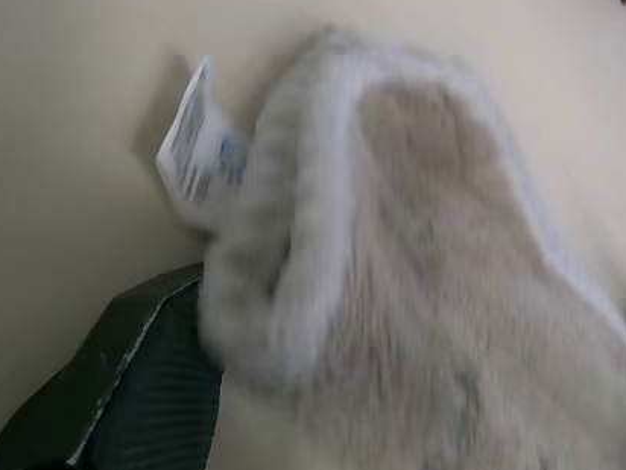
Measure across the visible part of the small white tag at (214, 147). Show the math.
Actual size: about 1.2 cm
Endpoints: (169, 128), (244, 161)
Apparent size = sqrt((244 - 169)^2 + (161 - 128)^2) = 82 px
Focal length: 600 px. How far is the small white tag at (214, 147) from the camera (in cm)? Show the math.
Depth = focal length * actual size / apparent size = 600 * 1.2 / 82 = 8.8 cm
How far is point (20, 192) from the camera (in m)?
0.07
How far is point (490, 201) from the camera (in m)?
0.14
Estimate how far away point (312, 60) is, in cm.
11.5
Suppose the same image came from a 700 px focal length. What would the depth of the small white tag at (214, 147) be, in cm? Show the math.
Depth = focal length * actual size / apparent size = 700 * 1.2 / 82 = 10.2 cm
